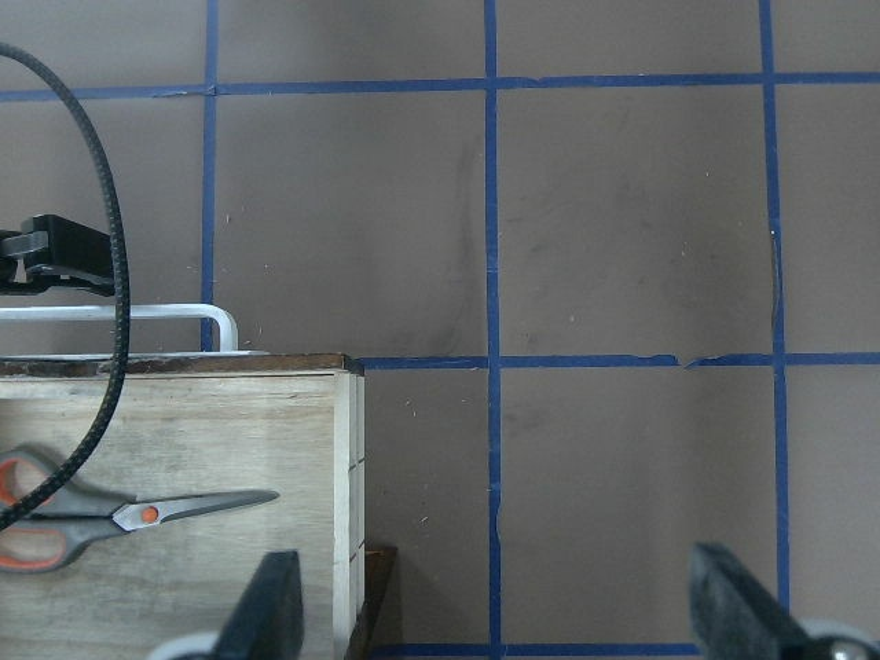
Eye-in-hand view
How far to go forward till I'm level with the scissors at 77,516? 23.9 centimetres
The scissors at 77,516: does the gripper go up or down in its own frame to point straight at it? Down
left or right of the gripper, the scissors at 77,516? Left
